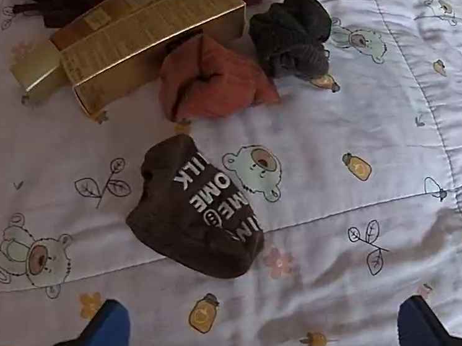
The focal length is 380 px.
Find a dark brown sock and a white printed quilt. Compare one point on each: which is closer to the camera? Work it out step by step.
Dark brown sock: at (193, 215), depth ≈ 22.4 cm
White printed quilt: at (387, 171), depth ≈ 27.0 cm
Depths: 22.4 < 27.0
Closer: dark brown sock
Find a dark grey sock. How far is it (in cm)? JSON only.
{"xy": [292, 34], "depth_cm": 23.3}
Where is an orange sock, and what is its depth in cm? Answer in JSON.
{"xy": [214, 81], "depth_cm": 21.4}
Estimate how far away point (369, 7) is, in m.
0.32
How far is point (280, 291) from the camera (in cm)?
23.0
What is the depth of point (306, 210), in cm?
24.8
